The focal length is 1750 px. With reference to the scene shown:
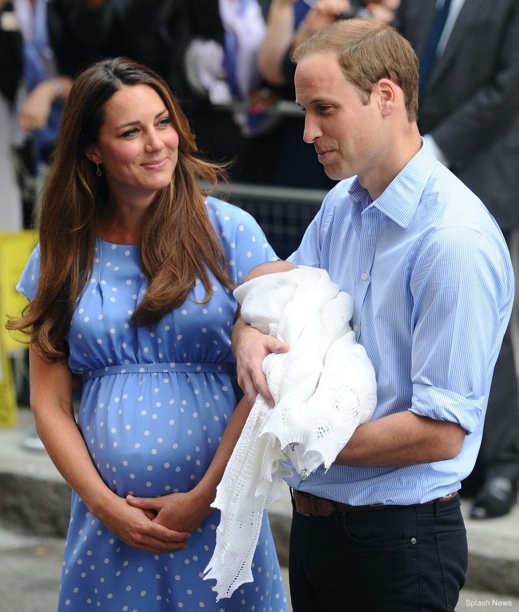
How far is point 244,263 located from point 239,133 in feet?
13.5

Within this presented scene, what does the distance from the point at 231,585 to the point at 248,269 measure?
42.6 inches

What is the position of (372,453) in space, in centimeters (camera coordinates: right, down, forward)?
(23, 30, 351)

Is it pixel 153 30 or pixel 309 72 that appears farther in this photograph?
pixel 153 30

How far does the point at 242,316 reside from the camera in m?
4.18

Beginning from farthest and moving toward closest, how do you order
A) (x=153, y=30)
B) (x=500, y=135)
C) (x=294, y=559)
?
(x=153, y=30) > (x=500, y=135) > (x=294, y=559)

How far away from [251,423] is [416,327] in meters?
0.42

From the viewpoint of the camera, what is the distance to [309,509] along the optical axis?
13.4ft

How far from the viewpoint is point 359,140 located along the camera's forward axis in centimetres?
361

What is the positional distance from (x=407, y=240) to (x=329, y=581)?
0.87 metres

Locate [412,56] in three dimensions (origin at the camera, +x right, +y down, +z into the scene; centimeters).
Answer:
(32, -53, 369)

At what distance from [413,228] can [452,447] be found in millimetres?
479

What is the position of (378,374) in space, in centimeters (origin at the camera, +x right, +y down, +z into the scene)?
(26, 15, 377)

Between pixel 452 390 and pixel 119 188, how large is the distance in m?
1.73

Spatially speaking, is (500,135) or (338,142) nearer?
(338,142)

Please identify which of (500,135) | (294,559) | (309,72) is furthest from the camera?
(500,135)

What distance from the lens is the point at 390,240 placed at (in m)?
3.76

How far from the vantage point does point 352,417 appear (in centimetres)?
346

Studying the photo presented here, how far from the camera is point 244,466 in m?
3.71

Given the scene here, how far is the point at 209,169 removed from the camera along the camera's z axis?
5027mm

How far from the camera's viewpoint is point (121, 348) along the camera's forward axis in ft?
15.4

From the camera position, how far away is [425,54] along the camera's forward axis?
761 cm

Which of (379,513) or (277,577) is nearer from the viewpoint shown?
(379,513)
